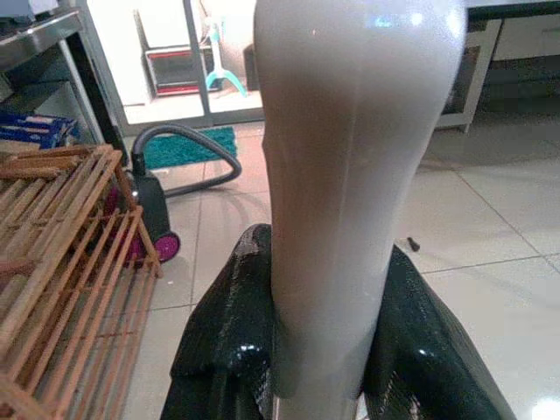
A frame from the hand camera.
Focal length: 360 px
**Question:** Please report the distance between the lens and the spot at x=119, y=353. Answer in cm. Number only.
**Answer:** 87.4

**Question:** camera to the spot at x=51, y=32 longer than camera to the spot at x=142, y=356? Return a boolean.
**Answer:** True

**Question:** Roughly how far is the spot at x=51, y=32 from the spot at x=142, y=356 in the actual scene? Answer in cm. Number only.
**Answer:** 102.7

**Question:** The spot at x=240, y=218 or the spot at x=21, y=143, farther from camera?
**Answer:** spot at x=240, y=218

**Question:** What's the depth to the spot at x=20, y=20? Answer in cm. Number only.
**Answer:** 106.9

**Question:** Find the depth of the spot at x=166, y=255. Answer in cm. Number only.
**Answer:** 111.7

